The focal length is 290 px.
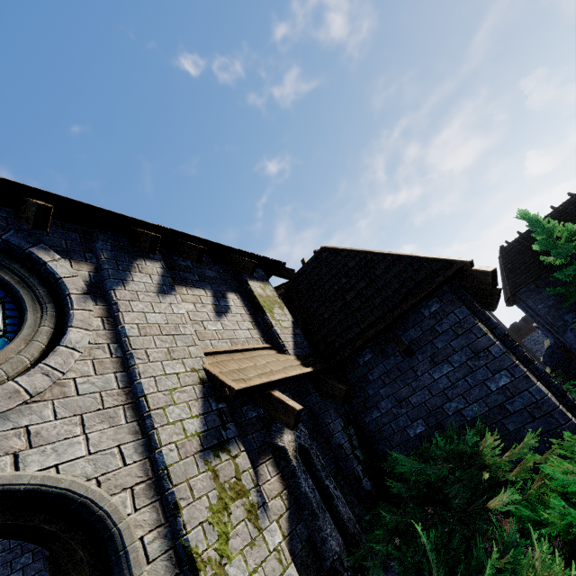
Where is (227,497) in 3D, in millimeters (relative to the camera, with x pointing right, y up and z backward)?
(-613, -2110, -2904)

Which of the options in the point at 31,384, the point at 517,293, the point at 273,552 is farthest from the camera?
the point at 517,293

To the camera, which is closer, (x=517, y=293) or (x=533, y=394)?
(x=533, y=394)

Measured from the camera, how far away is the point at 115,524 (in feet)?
7.16

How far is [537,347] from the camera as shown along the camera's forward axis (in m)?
39.4

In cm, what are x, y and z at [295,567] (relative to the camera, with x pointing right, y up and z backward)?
(8, -302, -311)

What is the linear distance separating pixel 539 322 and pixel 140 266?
2995 centimetres

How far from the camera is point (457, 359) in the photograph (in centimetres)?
489

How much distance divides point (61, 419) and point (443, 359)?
209 inches

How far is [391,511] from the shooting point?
416 cm

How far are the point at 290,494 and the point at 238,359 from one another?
6.34ft

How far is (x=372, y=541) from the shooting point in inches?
144

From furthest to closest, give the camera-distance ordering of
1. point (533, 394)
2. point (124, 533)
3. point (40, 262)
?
point (533, 394) > point (40, 262) > point (124, 533)

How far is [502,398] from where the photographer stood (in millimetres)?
4500

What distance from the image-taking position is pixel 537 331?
40.8 m

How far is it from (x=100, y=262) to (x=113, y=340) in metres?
1.23

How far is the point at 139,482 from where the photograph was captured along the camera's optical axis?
8.46 ft

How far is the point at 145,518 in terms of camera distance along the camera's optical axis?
2.43 m

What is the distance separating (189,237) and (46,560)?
6594 millimetres

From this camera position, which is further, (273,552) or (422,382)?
(422,382)

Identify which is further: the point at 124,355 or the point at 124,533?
the point at 124,355

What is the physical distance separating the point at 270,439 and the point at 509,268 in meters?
24.9

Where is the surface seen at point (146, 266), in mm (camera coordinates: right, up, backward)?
(-2176, 325, -4422)
